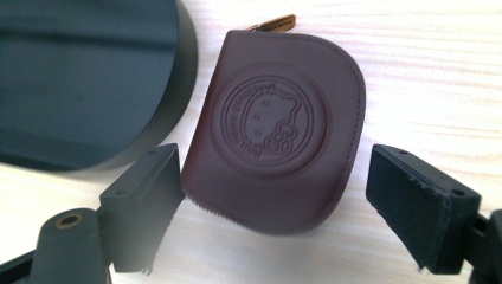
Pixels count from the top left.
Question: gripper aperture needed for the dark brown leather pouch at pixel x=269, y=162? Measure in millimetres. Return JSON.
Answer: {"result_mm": 82}

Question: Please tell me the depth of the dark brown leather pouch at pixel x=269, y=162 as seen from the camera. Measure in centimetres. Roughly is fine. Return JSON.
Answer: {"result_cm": 13}

